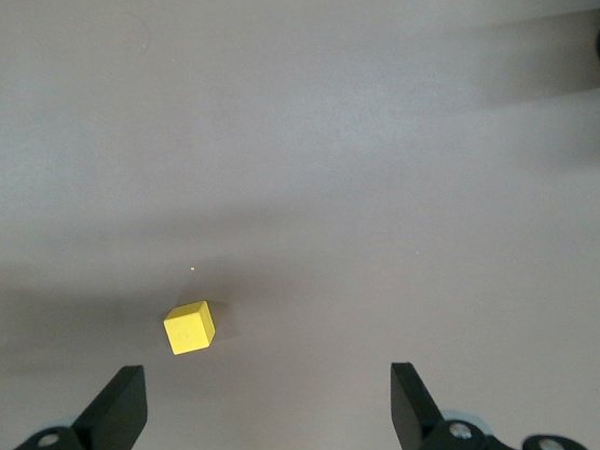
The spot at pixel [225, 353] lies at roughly 594 millimeters from the camera.
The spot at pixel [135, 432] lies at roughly 144 millimeters from the camera.
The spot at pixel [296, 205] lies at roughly 561 millimeters from the camera.
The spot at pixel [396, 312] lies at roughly 584 millimeters from the camera.
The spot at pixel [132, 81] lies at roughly 535 millimeters from the camera.
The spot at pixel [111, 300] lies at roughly 582 millimeters from the camera.
